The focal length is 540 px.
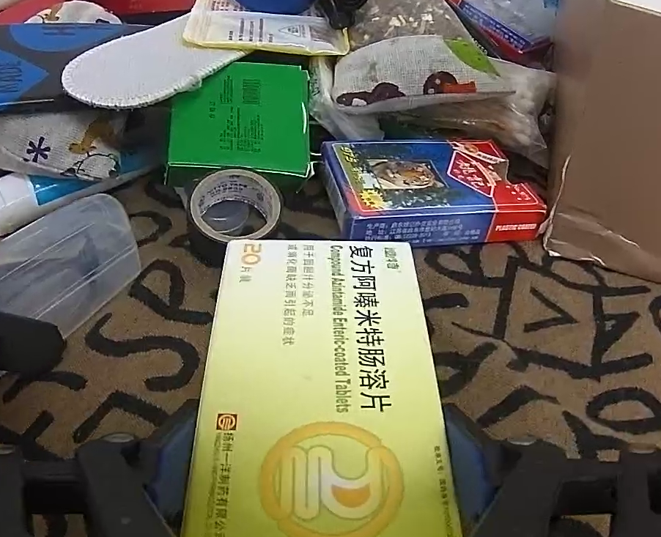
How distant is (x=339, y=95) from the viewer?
0.242 metres

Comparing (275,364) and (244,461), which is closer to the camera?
(244,461)

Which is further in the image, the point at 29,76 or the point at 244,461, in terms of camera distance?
the point at 29,76

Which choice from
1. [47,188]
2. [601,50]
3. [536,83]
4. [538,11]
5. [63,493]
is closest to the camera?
[63,493]

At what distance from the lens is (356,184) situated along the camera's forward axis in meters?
0.225

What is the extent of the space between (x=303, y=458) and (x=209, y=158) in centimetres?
14.5

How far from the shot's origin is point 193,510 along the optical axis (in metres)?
0.109

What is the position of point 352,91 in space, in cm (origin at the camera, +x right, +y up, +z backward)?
(1.0, 8.1, -24.2)

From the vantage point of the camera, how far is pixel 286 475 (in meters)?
0.116

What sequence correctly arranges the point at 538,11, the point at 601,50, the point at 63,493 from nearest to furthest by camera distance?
the point at 63,493 < the point at 601,50 < the point at 538,11

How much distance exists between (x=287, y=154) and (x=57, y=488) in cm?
18.2

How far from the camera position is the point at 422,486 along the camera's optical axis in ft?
0.376

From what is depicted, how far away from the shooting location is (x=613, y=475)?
76 mm

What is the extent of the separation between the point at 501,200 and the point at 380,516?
0.159 metres

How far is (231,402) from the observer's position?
13.0 centimetres

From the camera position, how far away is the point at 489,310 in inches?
7.94

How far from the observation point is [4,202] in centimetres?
22.7

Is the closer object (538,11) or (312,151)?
(312,151)

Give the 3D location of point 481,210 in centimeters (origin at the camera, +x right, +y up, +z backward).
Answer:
(6.3, 2.4, -22.1)

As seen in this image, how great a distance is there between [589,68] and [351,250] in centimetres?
11.1

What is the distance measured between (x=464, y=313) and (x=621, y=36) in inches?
4.62

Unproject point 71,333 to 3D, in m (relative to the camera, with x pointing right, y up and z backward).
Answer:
(-0.096, -0.024, -0.186)

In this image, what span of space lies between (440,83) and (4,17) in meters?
0.245
